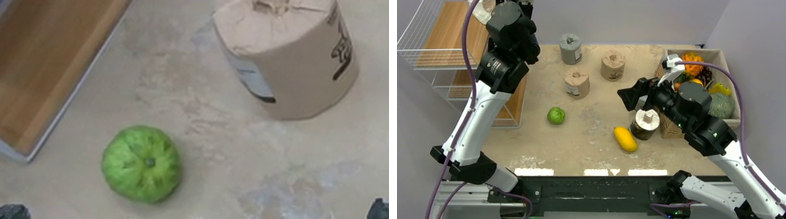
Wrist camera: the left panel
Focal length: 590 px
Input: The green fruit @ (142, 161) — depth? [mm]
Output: around 538 mm
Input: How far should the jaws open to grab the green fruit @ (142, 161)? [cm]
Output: around 7.3 cm
